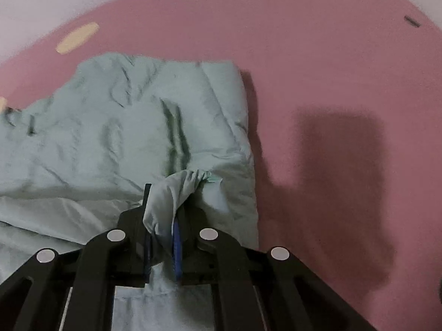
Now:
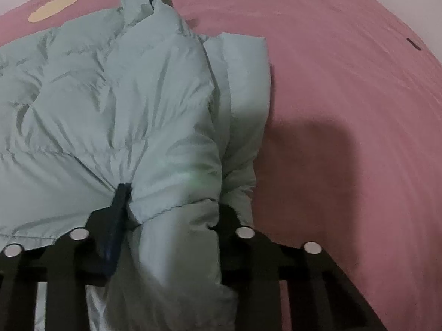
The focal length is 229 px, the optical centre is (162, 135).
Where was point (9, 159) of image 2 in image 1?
[63, 169]
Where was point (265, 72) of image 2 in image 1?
[238, 88]
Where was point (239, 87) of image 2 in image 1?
[217, 103]
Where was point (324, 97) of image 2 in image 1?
[298, 97]
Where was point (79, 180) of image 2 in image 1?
[112, 178]
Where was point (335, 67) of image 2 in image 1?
[314, 65]
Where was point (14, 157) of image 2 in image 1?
[66, 168]
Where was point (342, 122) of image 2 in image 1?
[313, 117]
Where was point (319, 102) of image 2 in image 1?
[293, 102]
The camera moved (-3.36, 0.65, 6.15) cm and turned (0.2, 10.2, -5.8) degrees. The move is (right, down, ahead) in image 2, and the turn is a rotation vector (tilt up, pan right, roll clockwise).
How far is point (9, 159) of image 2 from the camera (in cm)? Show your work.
In image 1: (63, 169)
Lens distortion: too large to triangulate
Depth by eye ≈ 13.1 cm
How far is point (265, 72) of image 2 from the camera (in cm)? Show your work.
In image 1: (238, 88)
Lens distortion: too large to triangulate
Depth by eye ≈ 14.0 cm
